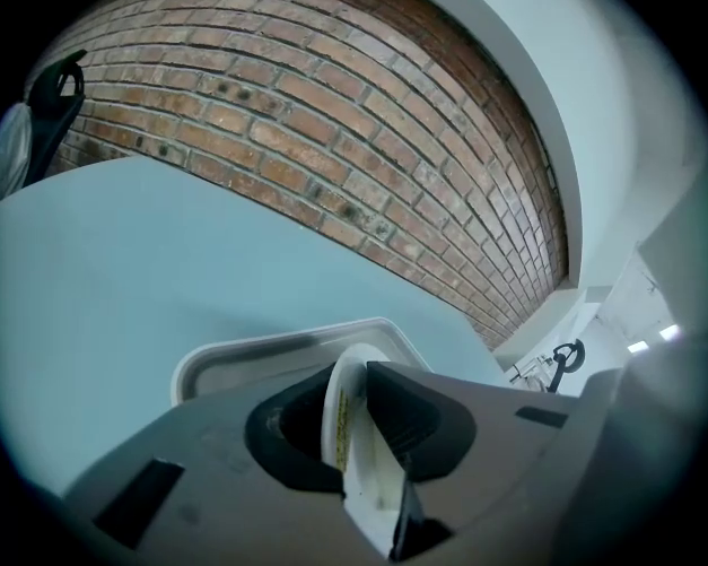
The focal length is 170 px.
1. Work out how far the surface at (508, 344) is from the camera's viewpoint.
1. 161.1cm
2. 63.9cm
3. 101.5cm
3
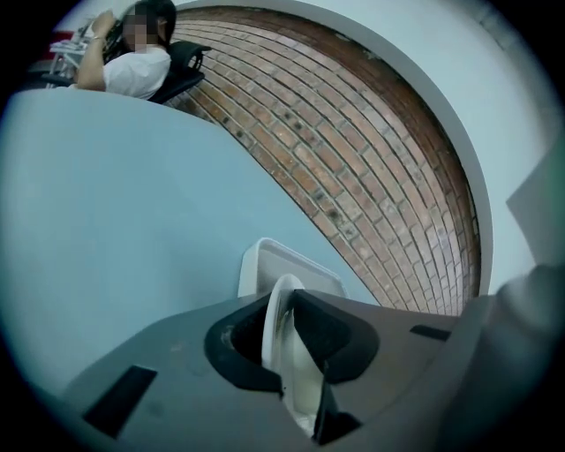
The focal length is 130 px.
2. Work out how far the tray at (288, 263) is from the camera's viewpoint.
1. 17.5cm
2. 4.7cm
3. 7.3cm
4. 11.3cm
1
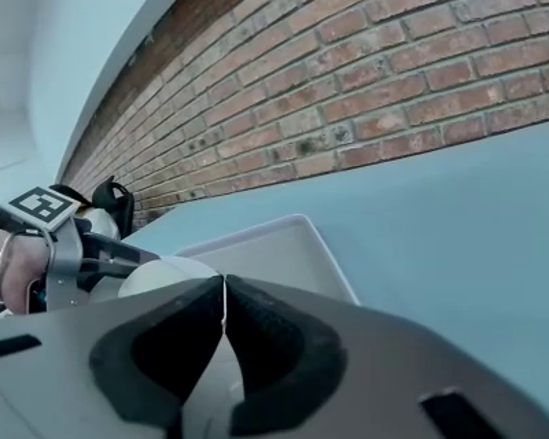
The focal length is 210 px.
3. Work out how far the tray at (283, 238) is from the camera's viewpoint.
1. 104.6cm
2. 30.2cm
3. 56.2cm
2
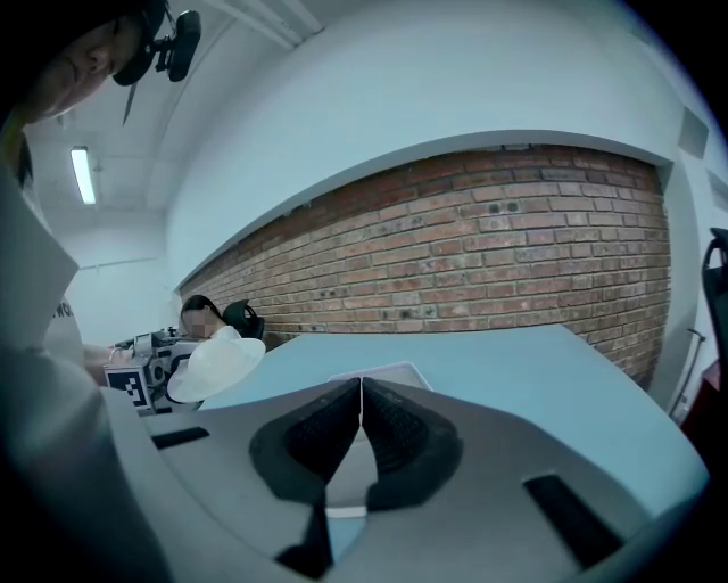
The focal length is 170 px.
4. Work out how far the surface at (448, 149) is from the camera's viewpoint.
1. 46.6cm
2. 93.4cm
1
